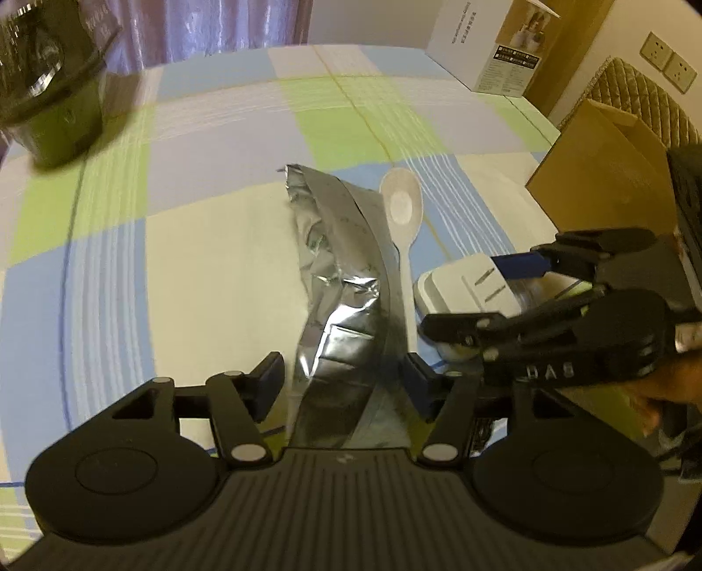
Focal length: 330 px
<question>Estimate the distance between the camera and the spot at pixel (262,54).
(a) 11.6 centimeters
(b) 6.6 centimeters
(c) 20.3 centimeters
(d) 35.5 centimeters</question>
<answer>d</answer>
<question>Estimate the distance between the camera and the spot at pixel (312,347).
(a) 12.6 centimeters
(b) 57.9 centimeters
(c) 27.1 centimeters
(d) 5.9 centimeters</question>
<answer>a</answer>
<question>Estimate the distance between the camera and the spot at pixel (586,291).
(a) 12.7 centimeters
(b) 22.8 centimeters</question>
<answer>a</answer>
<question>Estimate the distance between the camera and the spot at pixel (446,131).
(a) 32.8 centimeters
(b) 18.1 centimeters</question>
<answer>a</answer>
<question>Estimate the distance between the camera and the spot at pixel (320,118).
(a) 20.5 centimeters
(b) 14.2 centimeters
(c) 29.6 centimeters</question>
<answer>c</answer>
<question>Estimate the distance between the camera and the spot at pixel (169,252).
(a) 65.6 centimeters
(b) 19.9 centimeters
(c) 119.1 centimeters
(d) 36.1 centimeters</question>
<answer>b</answer>
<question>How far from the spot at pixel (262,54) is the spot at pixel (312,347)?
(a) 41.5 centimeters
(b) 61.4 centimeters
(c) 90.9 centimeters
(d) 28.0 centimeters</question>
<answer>a</answer>
